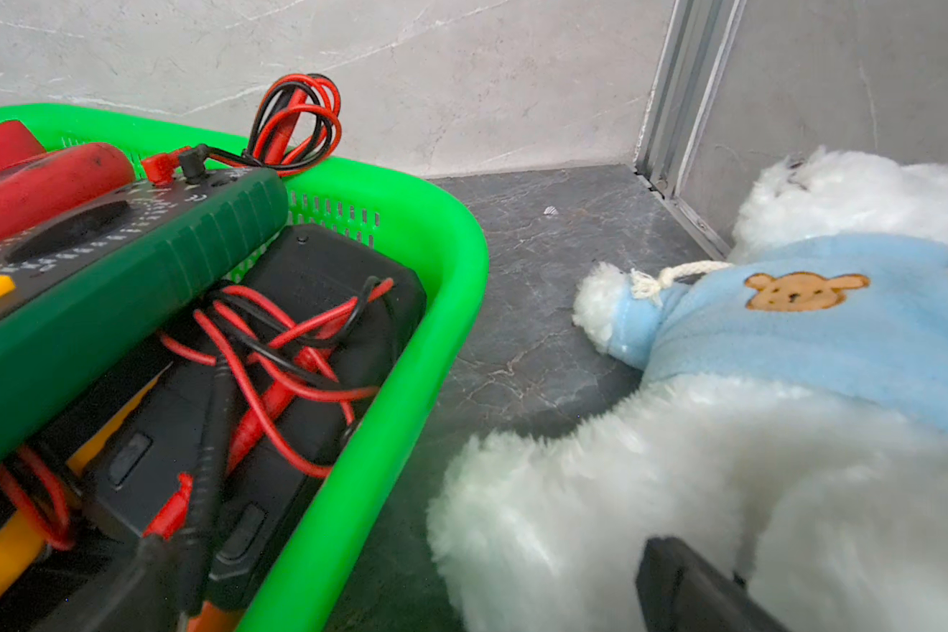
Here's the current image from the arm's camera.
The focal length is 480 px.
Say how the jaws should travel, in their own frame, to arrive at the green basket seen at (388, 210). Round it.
left: 2 centimetres; up: 1 centimetre; forward: 17 centimetres
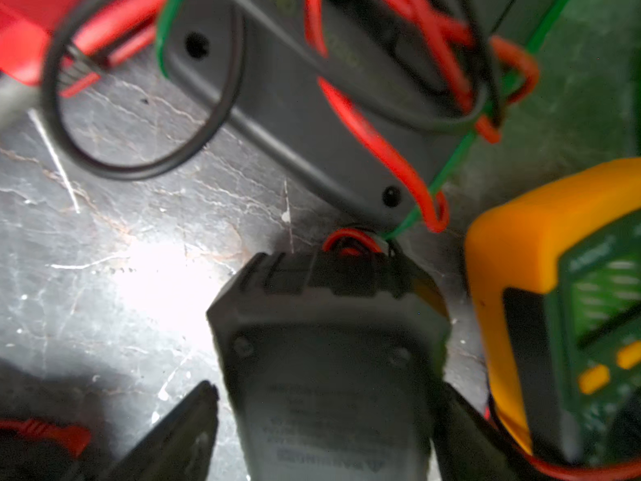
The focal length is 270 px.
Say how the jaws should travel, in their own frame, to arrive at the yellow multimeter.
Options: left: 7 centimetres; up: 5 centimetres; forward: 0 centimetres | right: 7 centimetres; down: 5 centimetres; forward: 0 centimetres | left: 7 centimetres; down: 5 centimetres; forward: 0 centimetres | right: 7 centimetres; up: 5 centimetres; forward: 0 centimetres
right: 7 centimetres; up: 5 centimetres; forward: 0 centimetres
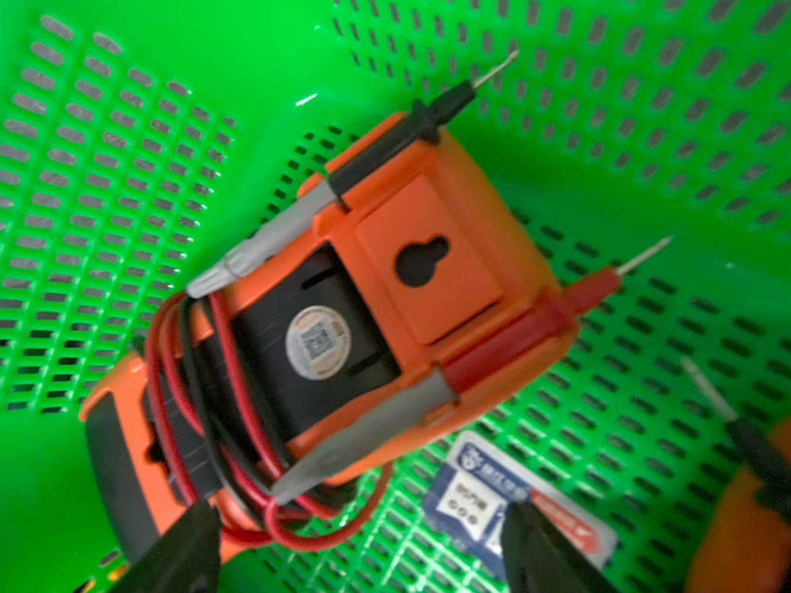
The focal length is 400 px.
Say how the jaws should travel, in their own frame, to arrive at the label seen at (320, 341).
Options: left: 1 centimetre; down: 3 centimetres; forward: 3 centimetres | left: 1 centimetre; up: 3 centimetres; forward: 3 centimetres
left: 1 centimetre; up: 3 centimetres; forward: 3 centimetres
